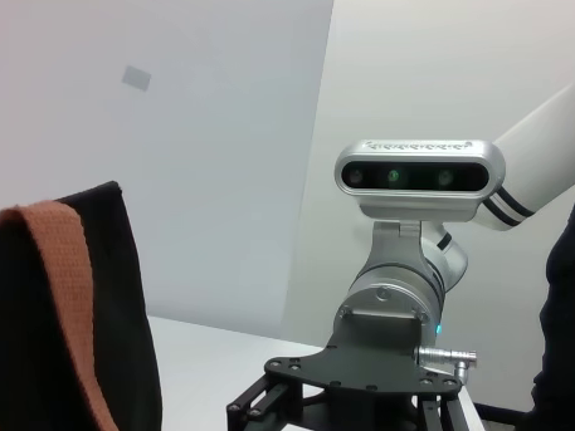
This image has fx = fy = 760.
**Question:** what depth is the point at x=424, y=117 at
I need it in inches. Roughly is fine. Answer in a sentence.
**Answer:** From where the picture was taken, the point at x=424, y=117 is about 77 inches away.

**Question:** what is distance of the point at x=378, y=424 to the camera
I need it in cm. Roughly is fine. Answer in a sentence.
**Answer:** The point at x=378, y=424 appears at a camera distance of 34 centimeters.

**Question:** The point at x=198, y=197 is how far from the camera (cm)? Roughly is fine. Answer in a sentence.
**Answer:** From where the picture was taken, the point at x=198, y=197 is about 85 centimeters away.

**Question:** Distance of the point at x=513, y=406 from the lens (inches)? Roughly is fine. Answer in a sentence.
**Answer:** The range from the camera to the point at x=513, y=406 is 86 inches.

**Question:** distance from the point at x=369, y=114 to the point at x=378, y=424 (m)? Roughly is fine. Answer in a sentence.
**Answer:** From the point at x=369, y=114 to the point at x=378, y=424 it is 1.65 meters.

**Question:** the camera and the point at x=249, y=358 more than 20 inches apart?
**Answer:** yep

